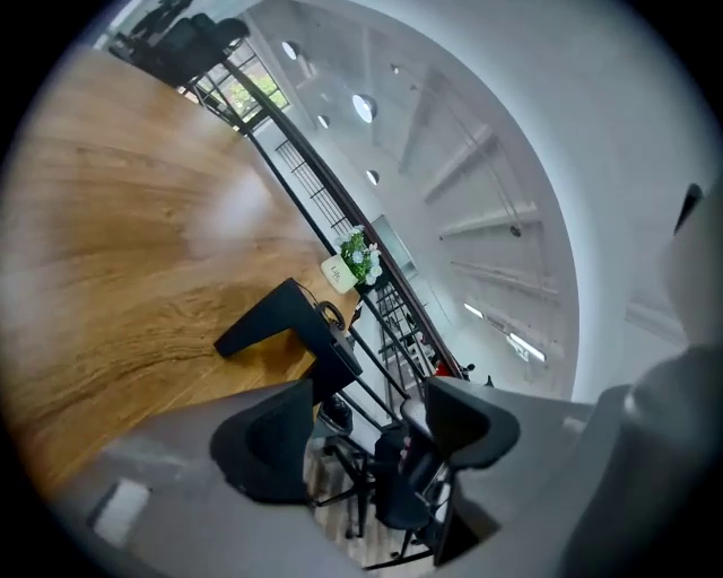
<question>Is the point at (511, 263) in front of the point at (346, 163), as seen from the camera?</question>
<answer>Yes</answer>
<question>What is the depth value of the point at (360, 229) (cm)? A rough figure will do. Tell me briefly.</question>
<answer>The point at (360, 229) sits about 51 centimetres away.</answer>
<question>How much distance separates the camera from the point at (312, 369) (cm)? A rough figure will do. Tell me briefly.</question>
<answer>About 15 centimetres from the camera.</answer>
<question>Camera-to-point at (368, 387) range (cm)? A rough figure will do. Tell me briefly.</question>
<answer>111 centimetres or so.</answer>
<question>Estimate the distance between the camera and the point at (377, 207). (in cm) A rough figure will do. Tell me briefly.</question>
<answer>About 528 centimetres.</answer>
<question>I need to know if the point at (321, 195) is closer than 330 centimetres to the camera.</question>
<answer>No</answer>
